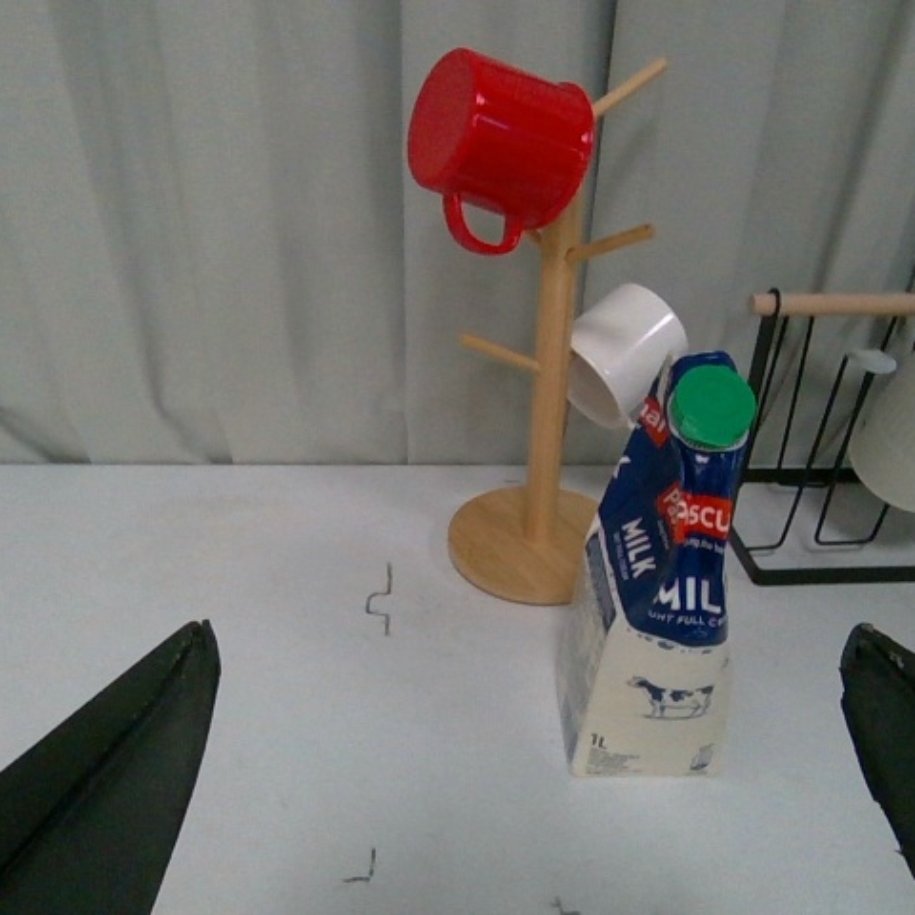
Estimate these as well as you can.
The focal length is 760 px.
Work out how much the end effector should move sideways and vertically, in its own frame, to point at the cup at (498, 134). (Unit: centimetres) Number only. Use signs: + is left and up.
[-1.5, 2.9]
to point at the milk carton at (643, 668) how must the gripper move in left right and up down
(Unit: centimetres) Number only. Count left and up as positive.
[-7.4, -16.2]
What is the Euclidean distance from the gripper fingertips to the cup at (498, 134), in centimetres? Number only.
29.9
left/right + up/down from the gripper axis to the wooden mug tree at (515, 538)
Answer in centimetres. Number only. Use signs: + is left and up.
[-4.0, -23.4]
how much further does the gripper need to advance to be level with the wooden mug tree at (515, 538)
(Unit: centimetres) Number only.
35.3
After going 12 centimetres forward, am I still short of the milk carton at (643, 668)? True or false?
true
